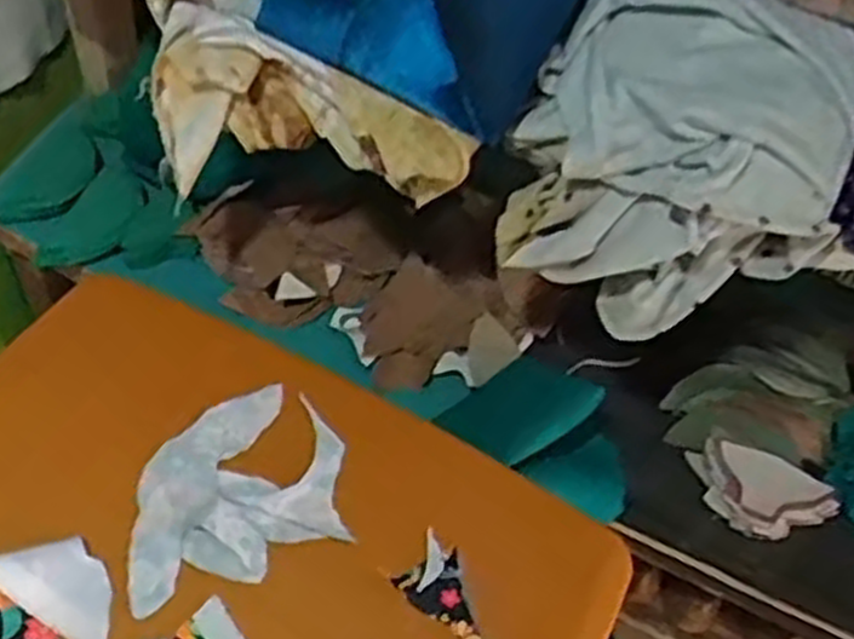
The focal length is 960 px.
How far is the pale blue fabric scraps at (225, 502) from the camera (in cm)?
66.1
